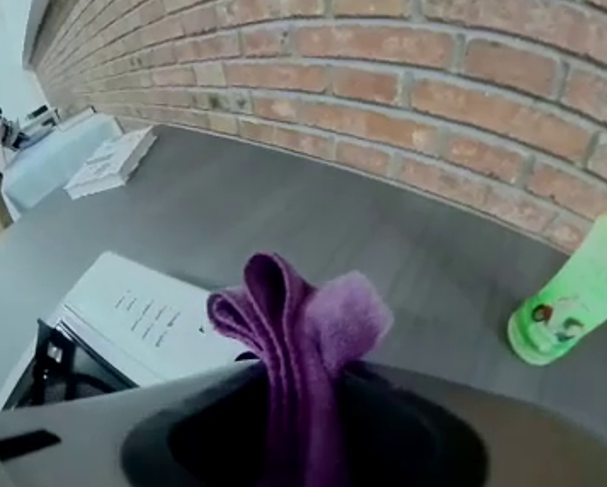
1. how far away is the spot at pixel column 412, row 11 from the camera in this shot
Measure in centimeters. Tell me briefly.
22.7 cm or so.
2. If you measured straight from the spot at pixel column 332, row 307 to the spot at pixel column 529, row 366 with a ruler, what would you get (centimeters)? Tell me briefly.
Looks like 26.3 cm.
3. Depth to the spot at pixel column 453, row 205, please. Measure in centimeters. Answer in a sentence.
That's 36.4 cm.
